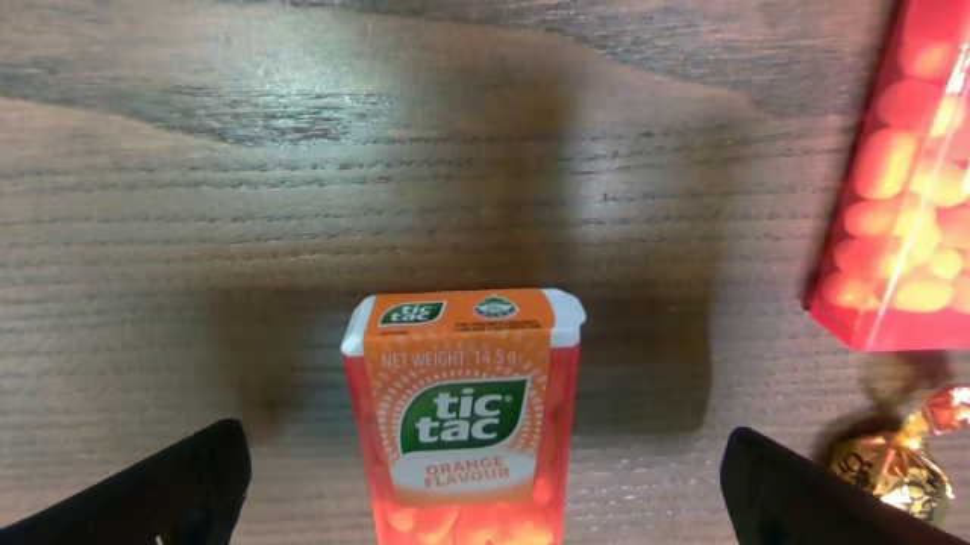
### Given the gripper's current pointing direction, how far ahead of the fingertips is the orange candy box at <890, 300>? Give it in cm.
0.7

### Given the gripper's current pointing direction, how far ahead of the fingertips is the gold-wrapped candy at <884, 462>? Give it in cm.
1.1

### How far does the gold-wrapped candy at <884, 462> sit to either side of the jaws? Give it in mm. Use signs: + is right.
88

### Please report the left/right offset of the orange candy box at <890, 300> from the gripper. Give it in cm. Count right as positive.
7.1

